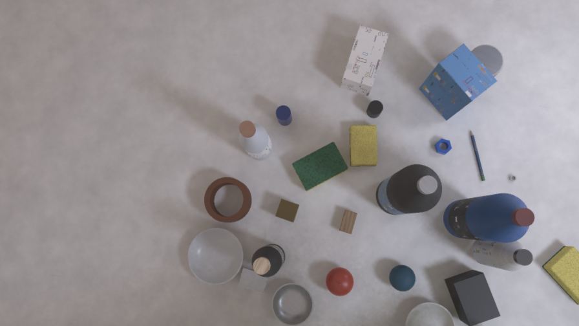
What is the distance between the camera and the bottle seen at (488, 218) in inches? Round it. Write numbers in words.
Thirty-two inches

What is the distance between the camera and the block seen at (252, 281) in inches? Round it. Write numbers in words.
Forty-one inches

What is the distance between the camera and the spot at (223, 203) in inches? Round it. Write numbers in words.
Forty-three inches

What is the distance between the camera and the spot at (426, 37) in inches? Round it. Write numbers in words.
Forty-four inches

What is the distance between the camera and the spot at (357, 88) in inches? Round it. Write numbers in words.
Forty-two inches

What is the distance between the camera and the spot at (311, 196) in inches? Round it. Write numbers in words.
Forty-two inches

